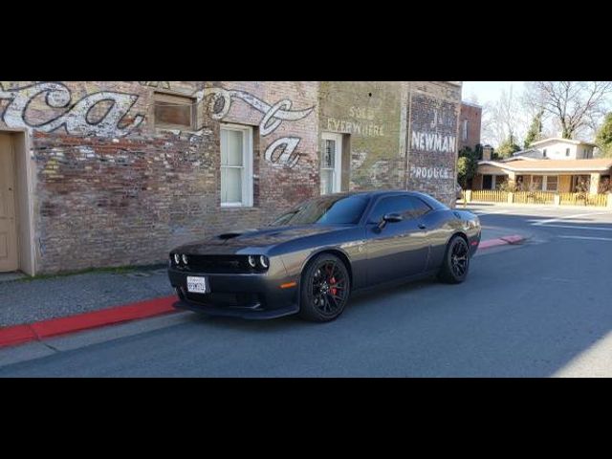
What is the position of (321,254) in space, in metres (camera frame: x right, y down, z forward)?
(0.18, 0.29, 5.55)

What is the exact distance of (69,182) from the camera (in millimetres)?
8023

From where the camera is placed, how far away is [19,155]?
25.6 feet

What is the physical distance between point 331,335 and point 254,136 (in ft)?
21.7

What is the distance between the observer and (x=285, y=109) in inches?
440

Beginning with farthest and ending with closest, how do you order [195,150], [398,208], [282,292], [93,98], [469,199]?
1. [469,199]
2. [195,150]
3. [93,98]
4. [398,208]
5. [282,292]

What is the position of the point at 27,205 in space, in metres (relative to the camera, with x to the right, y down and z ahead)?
(-4.39, -0.38, 7.71)

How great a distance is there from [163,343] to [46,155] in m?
4.50

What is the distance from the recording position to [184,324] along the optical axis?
18.6 feet

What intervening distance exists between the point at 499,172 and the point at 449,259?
38008 mm

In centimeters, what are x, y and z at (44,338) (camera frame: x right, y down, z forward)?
(-276, 116, 517)

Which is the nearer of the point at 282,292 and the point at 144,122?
the point at 282,292

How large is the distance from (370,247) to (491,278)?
10.3 feet

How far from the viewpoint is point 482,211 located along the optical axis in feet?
93.0

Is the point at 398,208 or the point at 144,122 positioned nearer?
the point at 398,208

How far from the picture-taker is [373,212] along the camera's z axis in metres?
6.44

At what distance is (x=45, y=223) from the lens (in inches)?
308

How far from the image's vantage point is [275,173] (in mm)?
11211

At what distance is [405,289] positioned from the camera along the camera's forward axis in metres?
7.26

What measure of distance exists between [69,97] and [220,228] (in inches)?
147

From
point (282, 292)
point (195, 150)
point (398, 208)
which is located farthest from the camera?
point (195, 150)

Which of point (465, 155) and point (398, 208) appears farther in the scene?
point (465, 155)

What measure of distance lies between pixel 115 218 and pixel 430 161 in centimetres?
1084
